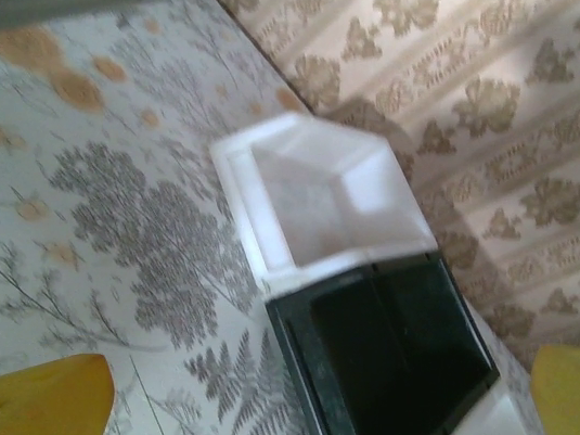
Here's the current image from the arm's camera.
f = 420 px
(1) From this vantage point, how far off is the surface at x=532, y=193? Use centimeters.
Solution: 47.7 centimeters
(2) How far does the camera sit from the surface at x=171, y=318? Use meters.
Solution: 0.258 meters
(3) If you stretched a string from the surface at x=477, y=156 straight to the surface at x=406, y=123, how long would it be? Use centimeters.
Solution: 9.2 centimeters
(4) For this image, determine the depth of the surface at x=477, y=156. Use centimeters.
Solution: 47.8 centimeters
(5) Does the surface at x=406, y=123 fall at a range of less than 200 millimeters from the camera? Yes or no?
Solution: No
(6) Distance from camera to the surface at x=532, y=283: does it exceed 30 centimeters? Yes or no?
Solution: Yes
